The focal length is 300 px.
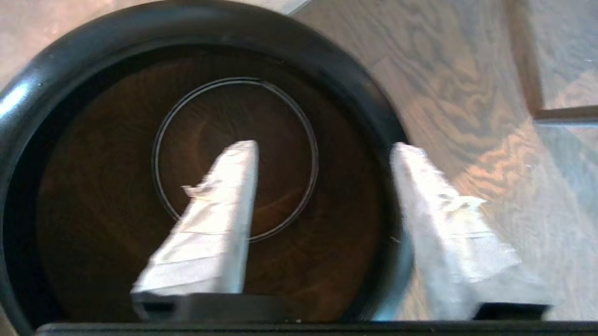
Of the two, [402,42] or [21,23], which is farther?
[402,42]

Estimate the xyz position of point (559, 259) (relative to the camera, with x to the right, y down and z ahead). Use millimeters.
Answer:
(492, 169, 557)

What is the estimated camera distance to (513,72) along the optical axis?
51.4 centimetres

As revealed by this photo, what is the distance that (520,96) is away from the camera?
1.713ft

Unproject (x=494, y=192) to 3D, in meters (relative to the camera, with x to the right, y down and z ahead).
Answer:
(0.347, 0.040, 0.526)

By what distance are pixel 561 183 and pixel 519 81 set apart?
0.208 meters

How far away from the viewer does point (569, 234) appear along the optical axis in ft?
1.835

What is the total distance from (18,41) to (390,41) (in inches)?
21.64

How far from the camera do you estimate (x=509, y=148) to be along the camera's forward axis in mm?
531

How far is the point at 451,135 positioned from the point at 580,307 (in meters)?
0.417

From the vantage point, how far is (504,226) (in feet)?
1.739

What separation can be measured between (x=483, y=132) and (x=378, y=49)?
0.774ft

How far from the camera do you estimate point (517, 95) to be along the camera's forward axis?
52.2 cm

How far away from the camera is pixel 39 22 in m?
0.410

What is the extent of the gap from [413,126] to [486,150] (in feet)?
0.478

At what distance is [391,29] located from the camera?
513mm

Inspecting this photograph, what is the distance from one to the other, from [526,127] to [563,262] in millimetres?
269

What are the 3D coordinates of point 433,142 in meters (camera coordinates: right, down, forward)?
(0.232, -0.046, 0.512)

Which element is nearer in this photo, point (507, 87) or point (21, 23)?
point (21, 23)

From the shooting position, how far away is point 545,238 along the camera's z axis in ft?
1.809
